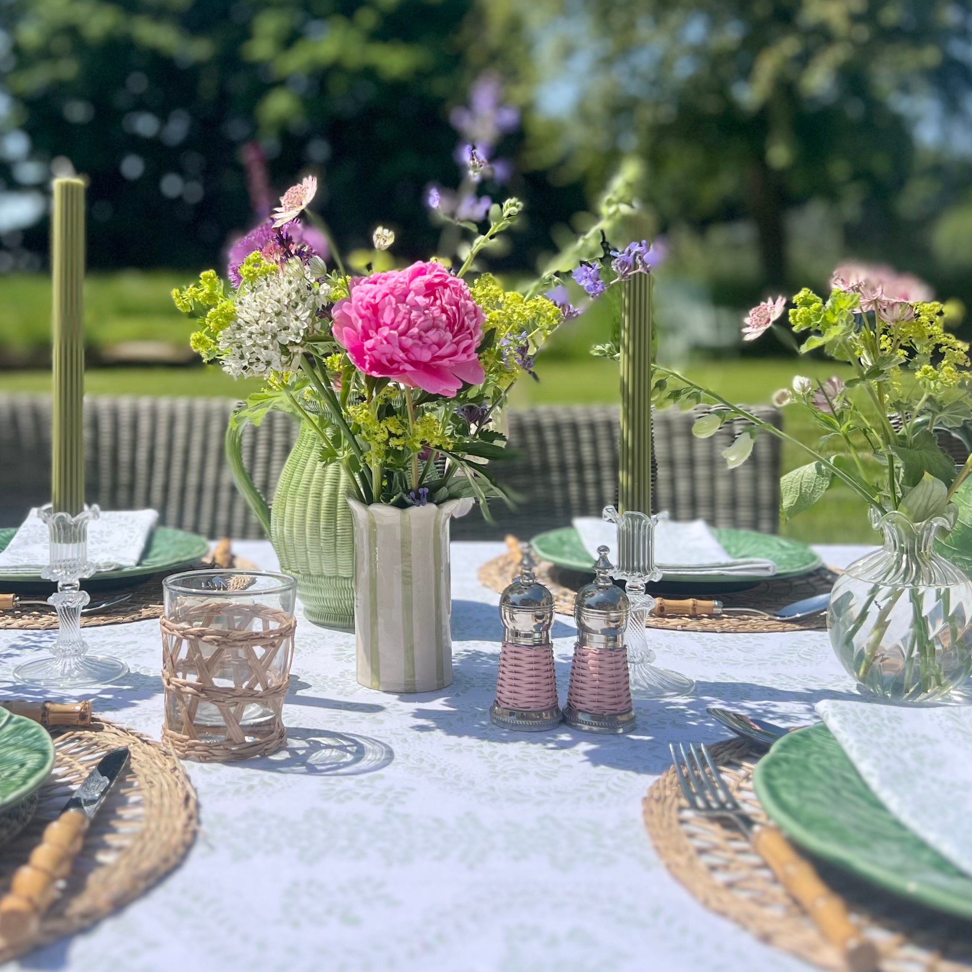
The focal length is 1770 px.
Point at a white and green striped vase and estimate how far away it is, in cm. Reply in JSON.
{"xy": [403, 596], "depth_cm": 130.3}
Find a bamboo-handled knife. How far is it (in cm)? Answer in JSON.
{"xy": [55, 852], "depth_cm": 102.3}
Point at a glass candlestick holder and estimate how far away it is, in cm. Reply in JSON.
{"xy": [643, 602], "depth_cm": 133.4}
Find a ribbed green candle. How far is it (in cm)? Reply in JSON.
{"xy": [68, 345], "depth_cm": 135.5}
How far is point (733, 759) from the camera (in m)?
1.183
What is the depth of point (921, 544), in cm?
122.1
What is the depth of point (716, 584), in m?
1.580
